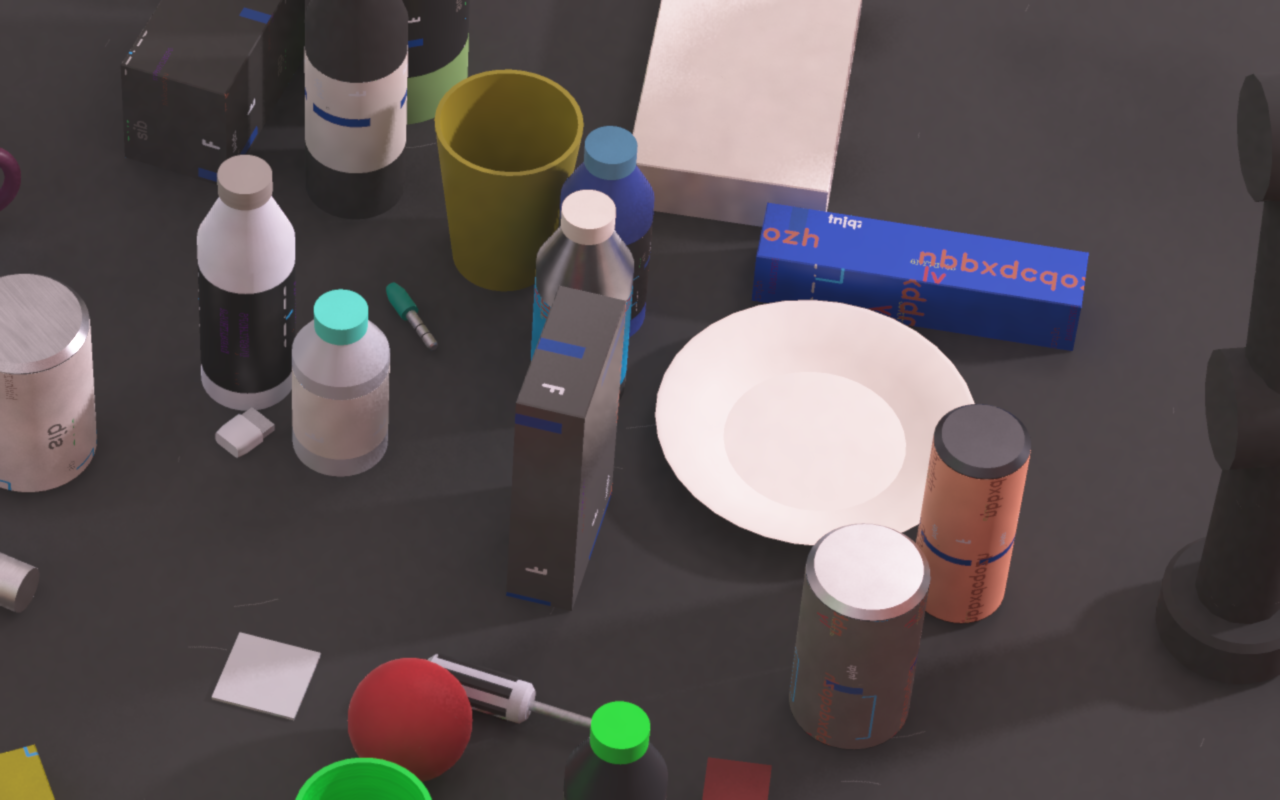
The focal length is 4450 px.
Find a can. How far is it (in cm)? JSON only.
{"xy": [972, 509], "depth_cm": 240.6}
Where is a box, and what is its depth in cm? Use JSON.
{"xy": [564, 447], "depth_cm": 237.5}
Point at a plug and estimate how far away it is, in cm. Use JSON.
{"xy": [409, 313], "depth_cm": 260.6}
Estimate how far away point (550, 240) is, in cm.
250.3
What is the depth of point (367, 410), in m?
2.497
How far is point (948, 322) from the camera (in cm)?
262.4
